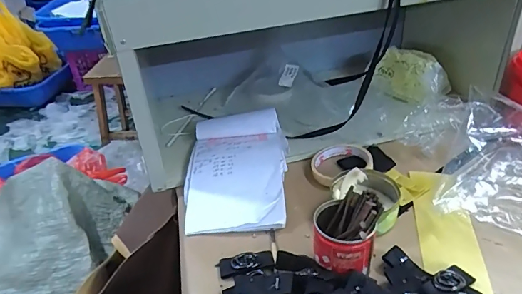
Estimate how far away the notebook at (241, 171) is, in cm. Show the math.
Opposite edges: (235, 114), (235, 232)
Real size ≈ 17.3 cm
Apparent size = 232 − 114 = 118 px
Focal length ≈ 400 px
Distance = focal length × real size ÷ apparent size = 400 × 17.3 ÷ 118 = 58.6 cm
